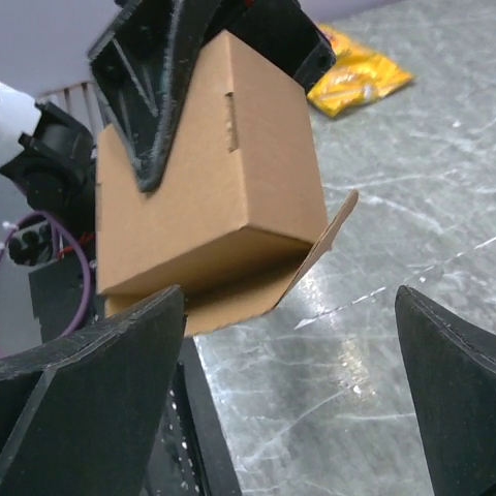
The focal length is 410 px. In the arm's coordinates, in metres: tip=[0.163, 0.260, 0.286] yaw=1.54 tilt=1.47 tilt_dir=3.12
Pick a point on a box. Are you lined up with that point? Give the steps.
Box: pixel (231, 227)
Going straight down, the gripper lands at: (320, 430)
Error right in the picture ≈ -0.024 m
Error up in the picture ≈ 0.029 m
Picture right, in the arm's axes = (cos(yaw), sin(yaw)) = (cos(1.54), sin(1.54)) = (0.031, 1.000)
Picture up, in the arm's axes = (-sin(yaw), cos(yaw)) = (-1.000, 0.031)
Move = error right × picture right + error up × picture up = -0.024 × (0.031, 1.000) + 0.029 × (-1.000, 0.031) = (-0.030, -0.023) m
New position = tip + move = (0.163, 0.260) + (-0.030, -0.023) = (0.133, 0.237) m
Distance to move = √((-0.030)² + (-0.023)²) = 0.038 m
Lined up (within 0.02 m)? 0.038 ≥ 0.02, so no
